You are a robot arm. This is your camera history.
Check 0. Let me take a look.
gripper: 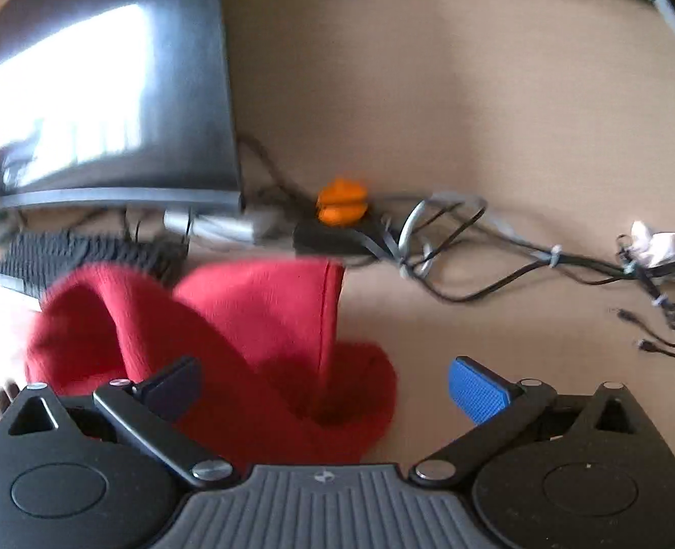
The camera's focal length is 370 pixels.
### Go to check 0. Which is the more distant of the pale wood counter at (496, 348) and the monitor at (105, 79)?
monitor

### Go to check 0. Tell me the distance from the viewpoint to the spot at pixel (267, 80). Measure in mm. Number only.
396

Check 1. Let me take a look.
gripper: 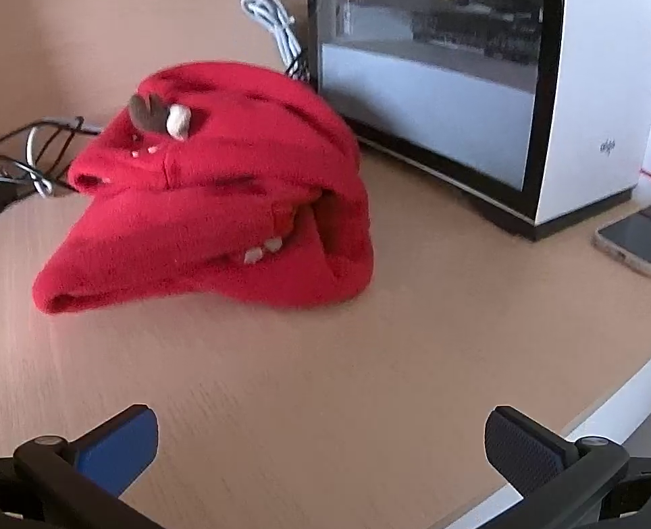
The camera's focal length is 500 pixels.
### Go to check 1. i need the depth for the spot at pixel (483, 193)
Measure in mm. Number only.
412

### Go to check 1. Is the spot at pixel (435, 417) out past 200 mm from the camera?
Yes

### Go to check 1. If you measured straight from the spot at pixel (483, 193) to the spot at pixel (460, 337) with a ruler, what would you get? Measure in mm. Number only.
167

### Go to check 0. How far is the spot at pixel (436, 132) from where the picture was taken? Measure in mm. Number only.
357

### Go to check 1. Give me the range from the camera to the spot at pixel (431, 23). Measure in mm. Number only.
414

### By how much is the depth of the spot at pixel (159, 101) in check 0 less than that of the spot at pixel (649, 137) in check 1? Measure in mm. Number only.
98

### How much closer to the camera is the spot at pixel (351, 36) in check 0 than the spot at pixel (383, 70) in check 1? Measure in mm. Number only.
150

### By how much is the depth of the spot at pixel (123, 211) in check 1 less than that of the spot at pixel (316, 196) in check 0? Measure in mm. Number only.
146

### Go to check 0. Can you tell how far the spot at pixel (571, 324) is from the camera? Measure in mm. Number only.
283

